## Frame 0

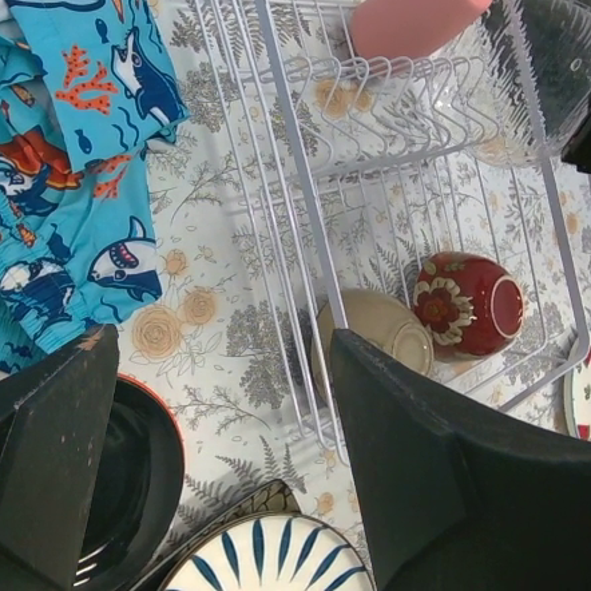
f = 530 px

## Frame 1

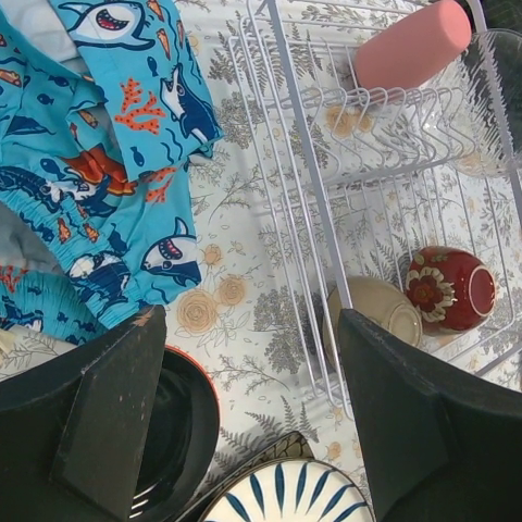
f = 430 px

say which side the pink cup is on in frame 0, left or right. right
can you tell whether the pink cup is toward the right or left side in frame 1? right
